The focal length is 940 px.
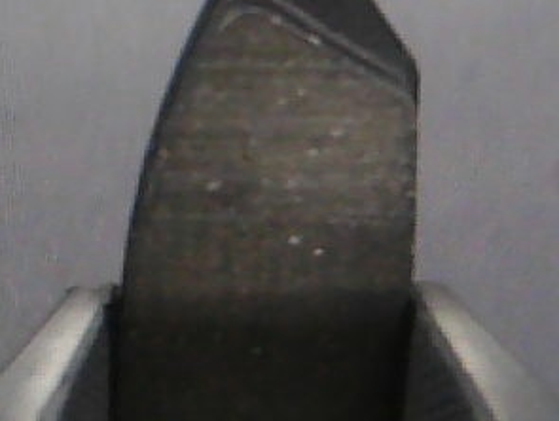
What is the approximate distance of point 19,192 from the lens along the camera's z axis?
1.439ft

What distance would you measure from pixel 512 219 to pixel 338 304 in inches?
12.26

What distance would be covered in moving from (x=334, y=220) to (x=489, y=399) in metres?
0.038

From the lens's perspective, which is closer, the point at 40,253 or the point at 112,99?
the point at 40,253

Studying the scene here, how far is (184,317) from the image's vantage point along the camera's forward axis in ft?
0.401

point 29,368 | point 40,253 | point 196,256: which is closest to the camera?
point 29,368

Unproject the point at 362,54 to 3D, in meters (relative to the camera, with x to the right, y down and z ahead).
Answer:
(0.012, -0.022, 0.133)

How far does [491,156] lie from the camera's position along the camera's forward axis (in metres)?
0.446

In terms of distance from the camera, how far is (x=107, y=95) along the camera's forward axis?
482mm

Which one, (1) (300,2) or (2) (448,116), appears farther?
(2) (448,116)

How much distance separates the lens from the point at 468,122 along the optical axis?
46.1 centimetres

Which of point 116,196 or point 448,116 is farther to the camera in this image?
point 448,116

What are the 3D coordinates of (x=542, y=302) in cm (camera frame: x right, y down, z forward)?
(10.7, 3.7, 39.2)

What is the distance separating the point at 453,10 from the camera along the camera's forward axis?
52.0 centimetres

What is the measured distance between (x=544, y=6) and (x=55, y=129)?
276mm

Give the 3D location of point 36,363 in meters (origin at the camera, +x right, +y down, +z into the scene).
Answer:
(-0.025, 0.015, 0.097)

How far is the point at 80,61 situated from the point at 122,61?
0.023 metres

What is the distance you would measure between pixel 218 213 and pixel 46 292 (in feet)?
0.967

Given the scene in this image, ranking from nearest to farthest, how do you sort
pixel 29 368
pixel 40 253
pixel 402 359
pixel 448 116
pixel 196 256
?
pixel 29 368 → pixel 196 256 → pixel 402 359 → pixel 40 253 → pixel 448 116

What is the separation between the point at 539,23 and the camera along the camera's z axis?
51.1 cm

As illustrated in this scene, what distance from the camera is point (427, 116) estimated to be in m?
0.466

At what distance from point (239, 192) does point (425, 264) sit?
11.49 inches

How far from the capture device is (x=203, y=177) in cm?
12.3
